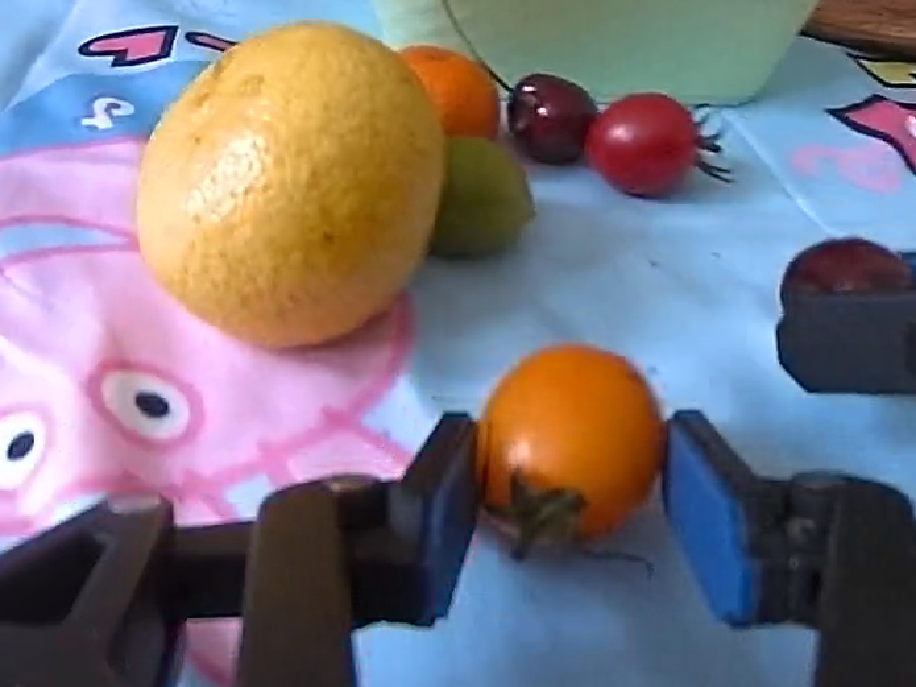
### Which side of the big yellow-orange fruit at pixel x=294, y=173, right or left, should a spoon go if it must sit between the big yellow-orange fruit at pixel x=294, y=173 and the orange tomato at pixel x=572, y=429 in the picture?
right

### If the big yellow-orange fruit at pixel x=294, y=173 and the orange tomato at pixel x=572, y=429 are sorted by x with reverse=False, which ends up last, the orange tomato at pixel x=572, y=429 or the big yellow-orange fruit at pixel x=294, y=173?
the orange tomato

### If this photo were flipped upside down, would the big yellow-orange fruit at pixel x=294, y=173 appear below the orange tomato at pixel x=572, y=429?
yes

